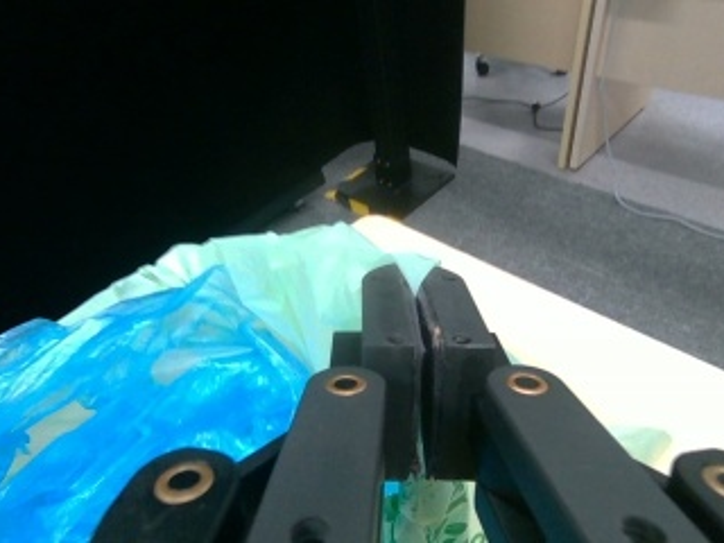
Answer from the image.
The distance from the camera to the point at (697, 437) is 34.7 cm.
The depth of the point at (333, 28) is 136.5 cm.
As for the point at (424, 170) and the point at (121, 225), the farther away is the point at (424, 170).
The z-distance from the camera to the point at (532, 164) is 173.2 cm.
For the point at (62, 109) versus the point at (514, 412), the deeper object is the point at (62, 109).
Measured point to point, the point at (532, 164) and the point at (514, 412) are 181.1 cm apart.
